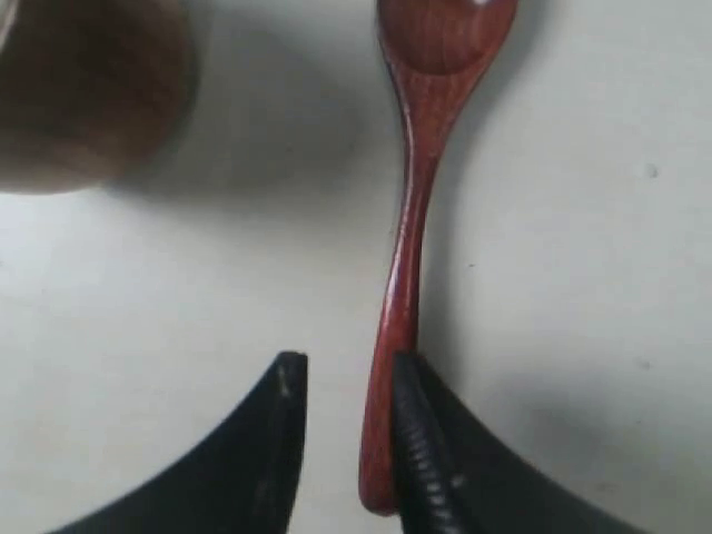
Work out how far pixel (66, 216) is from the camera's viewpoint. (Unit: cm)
Approximately 17.5 centimeters.
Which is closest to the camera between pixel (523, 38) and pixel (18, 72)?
Pixel (18, 72) sits closer.
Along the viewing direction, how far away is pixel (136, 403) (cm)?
Roughly 17.3 centimeters.
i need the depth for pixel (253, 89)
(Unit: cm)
About 17.1 centimeters.
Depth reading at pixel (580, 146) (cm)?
The depth is 16.4 centimeters.
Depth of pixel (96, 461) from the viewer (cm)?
Roughly 17.4 centimeters from the viewpoint.
